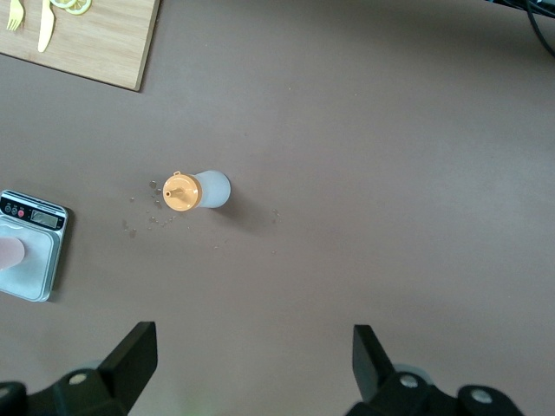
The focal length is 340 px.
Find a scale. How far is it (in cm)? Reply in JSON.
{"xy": [33, 220], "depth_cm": 66.0}
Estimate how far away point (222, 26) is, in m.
0.610
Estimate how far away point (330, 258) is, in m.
0.631
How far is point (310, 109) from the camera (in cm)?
60.9
